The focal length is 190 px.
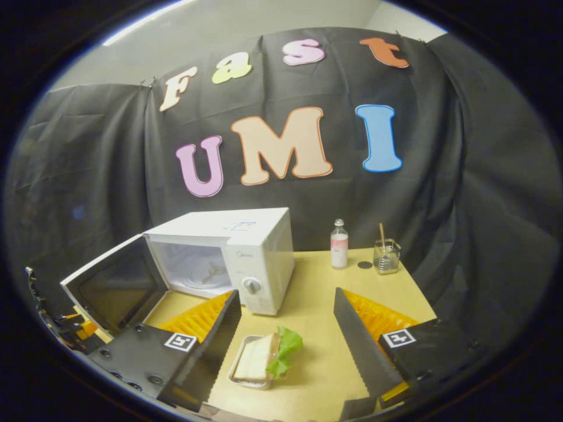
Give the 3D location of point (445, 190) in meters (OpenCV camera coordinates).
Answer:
(0.689, -0.104, 0.560)

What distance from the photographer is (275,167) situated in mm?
705

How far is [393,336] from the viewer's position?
0.195 ft

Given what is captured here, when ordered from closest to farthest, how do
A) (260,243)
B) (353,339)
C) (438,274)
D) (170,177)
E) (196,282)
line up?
(353,339)
(260,243)
(196,282)
(438,274)
(170,177)

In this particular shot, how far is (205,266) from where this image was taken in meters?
0.571

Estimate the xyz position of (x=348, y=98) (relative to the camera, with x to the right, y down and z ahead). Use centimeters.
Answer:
(25.0, -49.1, 56.0)

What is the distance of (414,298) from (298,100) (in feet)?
2.781

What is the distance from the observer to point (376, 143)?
0.589 meters

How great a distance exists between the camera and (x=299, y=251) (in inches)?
30.85

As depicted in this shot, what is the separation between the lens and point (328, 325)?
348 millimetres

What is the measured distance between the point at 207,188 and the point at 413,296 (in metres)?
0.917

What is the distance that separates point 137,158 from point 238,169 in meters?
0.718

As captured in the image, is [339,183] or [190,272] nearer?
[190,272]

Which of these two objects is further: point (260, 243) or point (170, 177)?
point (170, 177)

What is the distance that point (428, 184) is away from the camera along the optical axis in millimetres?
577

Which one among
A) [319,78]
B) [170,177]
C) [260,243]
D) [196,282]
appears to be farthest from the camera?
[170,177]

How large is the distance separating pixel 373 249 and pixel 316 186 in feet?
1.240

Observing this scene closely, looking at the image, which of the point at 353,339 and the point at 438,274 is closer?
the point at 353,339

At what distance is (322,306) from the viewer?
426mm

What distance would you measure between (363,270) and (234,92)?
97.1cm

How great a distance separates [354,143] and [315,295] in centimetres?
59.3

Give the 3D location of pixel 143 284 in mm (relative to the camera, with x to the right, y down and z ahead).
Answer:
(-408, 241, 400)

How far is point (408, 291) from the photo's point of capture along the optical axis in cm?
39.7
